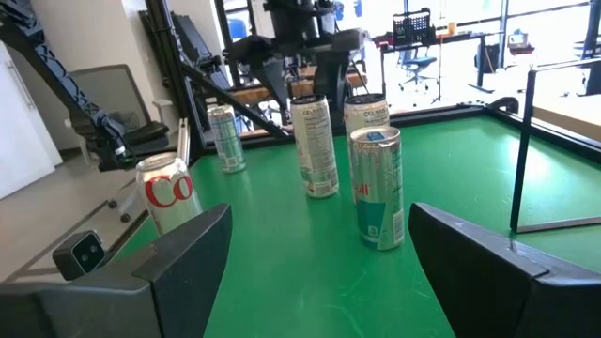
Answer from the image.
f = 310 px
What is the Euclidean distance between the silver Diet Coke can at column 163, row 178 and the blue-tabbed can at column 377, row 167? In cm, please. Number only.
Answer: 25.5
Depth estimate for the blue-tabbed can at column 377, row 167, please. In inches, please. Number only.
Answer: 12.6
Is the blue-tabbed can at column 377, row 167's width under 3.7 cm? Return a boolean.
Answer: False
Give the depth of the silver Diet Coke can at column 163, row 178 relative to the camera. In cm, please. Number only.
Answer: 37.6
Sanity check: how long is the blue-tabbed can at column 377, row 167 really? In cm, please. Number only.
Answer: 14.3
